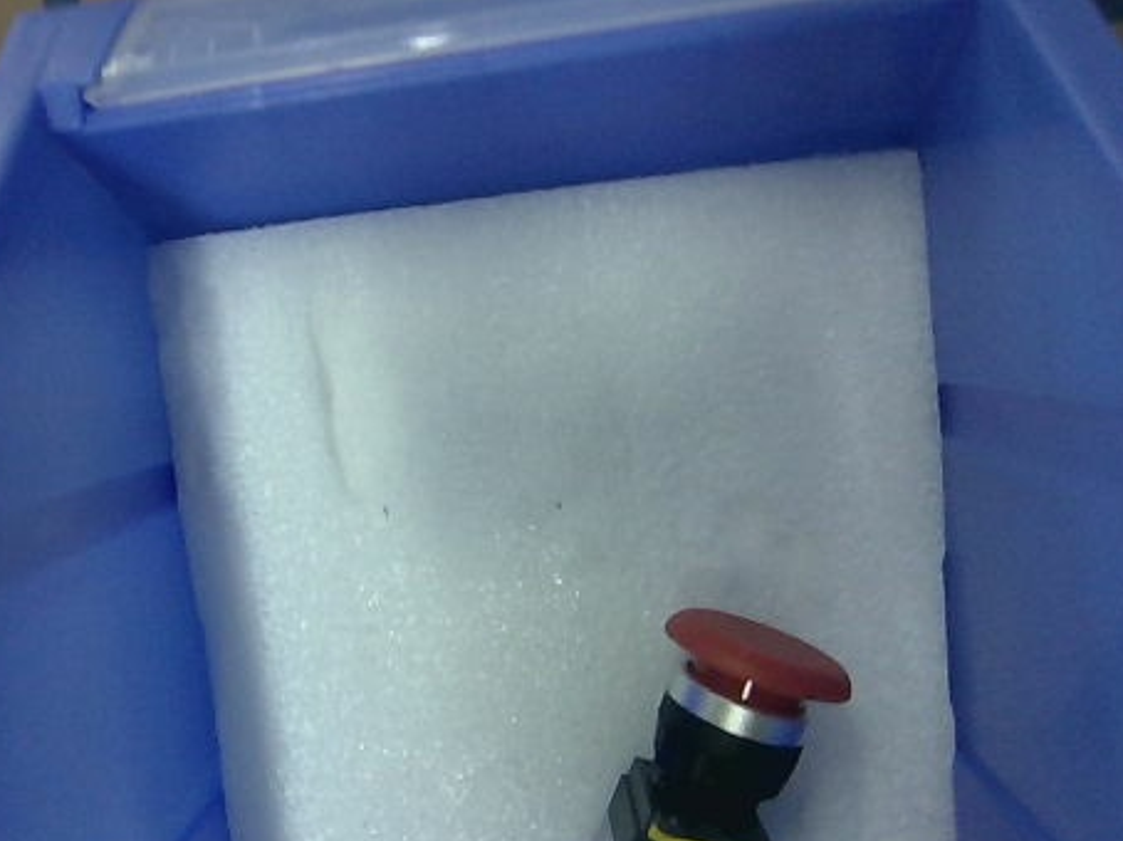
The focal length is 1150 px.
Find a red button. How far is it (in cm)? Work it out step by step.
Pixel: (745, 659)
Endpoints: (665, 630), (845, 699)
Size in pixels = √((845 − 665)² + (699 − 630)²) = 193 px
Actual size ≈ 3.8 cm
Distance from the camera = focal length × actual size ÷ size in pixels = 1150 × 3.8 ÷ 193 = 22.6 cm
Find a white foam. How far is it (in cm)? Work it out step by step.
Pixel: (488, 434)
Endpoints: (217, 680), (940, 599)
Size in pixels = √((940 − 217)² + (680 − 599)²) = 728 px
Actual size ≈ 17.2 cm
Distance from the camera = focal length × actual size ÷ size in pixels = 1150 × 17.2 ÷ 728 = 27.2 cm
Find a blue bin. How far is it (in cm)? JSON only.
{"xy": [11, 619], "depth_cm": 20.7}
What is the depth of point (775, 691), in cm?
23.0
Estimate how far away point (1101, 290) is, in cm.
17.2
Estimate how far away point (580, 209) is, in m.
0.258
